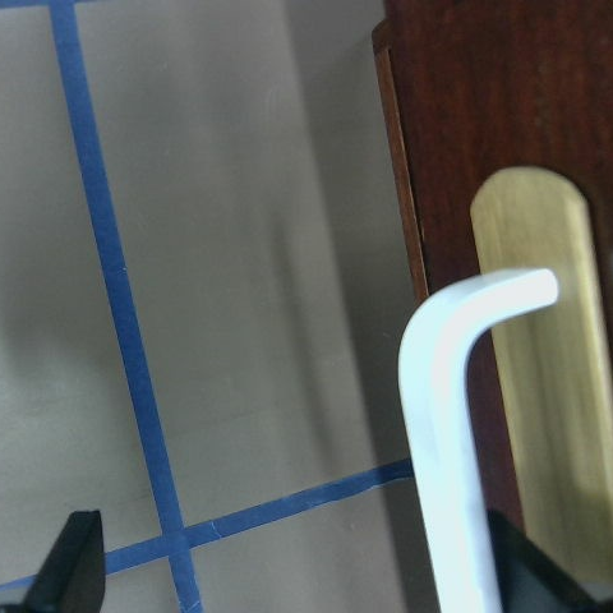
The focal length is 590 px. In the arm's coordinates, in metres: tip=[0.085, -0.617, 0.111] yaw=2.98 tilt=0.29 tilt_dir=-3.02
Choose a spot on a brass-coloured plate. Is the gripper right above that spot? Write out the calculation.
Brass-coloured plate: at (529, 211)
Spot straight below the gripper: (194, 429)
Offset right in the image ≈ 0.057 m
Offset up in the image ≈ 0.081 m
Image right, in the arm's axes = (cos(yaw), sin(yaw)) = (cos(2.98), sin(2.98)) = (-0.987, 0.161)
Image up, in the arm's axes = (-sin(yaw), cos(yaw)) = (-0.161, -0.987)
Move = offset right × image right + offset up × image up = 0.057 × (-0.987, 0.161) + 0.081 × (-0.161, -0.987) = (-0.069, -0.071) m
Target = tip + move = (0.085, -0.617) + (-0.069, -0.071) = (0.016, -0.688) m
Length of the move = √((-0.069)² + (-0.071)²) = 0.099 m
Lined up (within 0.02 m)? 0.099 ≥ 0.02, so no
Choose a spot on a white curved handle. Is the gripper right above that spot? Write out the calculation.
White curved handle: at (450, 322)
Spot straight below the gripper: (194, 429)
Offset right in the image ≈ 0.031 m
Offset up in the image ≈ 0.055 m
Image right, in the arm's axes = (cos(yaw), sin(yaw)) = (cos(2.98), sin(2.98)) = (-0.987, 0.161)
Image up, in the arm's axes = (-sin(yaw), cos(yaw)) = (-0.161, -0.987)
Move = offset right × image right + offset up × image up = 0.031 × (-0.987, 0.161) + 0.055 × (-0.161, -0.987) = (-0.039, -0.049) m
Target = tip + move = (0.085, -0.617) + (-0.039, -0.049) = (0.046, -0.666) m
Length of the move = √((-0.039)² + (-0.049)²) = 0.063 m
Lined up (within 0.02 m)? 0.063 ≥ 0.02, so no
